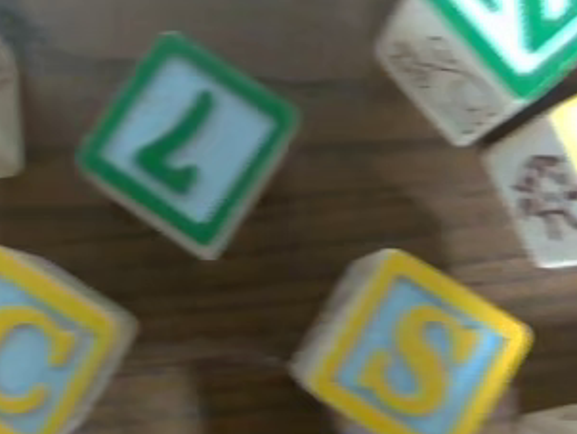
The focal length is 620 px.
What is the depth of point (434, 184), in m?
0.140
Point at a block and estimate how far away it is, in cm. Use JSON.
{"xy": [186, 146], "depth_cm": 11.2}
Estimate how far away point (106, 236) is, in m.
0.142
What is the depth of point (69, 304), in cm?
11.1
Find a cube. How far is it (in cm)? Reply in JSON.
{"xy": [411, 352], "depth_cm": 11.0}
